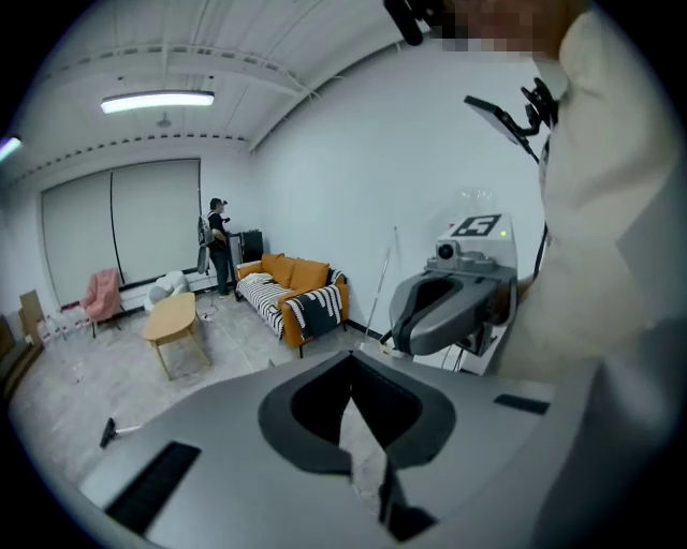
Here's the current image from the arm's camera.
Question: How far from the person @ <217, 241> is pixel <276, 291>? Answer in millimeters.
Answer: I'd say 1434 mm.

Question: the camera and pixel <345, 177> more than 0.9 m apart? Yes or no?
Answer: yes

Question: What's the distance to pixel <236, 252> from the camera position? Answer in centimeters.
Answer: 239.8 cm, roughly.

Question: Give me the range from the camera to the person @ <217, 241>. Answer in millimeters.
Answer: Roughly 2115 mm from the viewpoint.

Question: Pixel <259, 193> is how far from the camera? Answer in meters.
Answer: About 2.725 m from the camera.

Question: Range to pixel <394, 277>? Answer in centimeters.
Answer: Somewhere near 128.8 cm.

